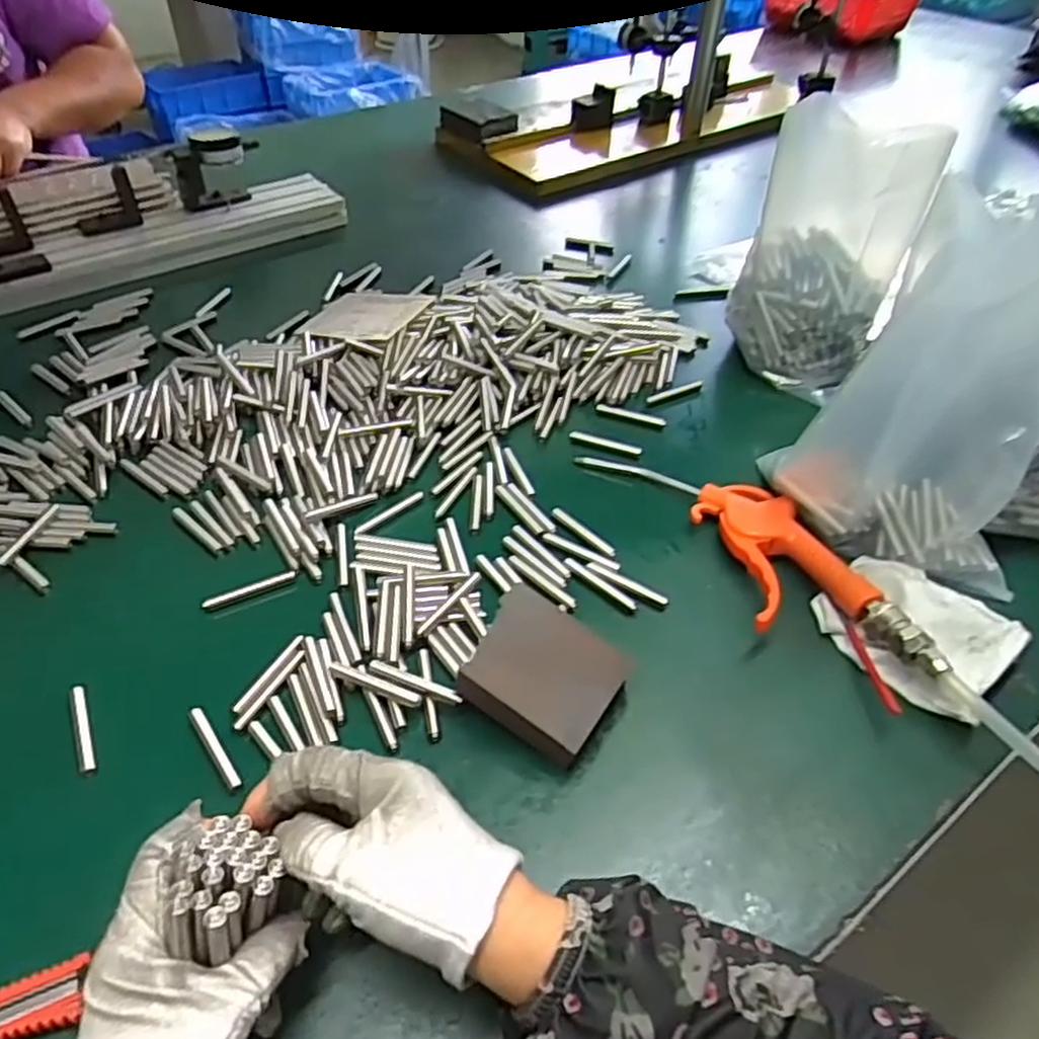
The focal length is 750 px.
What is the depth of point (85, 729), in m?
0.406
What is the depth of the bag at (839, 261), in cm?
62.6
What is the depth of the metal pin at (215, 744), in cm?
39.9
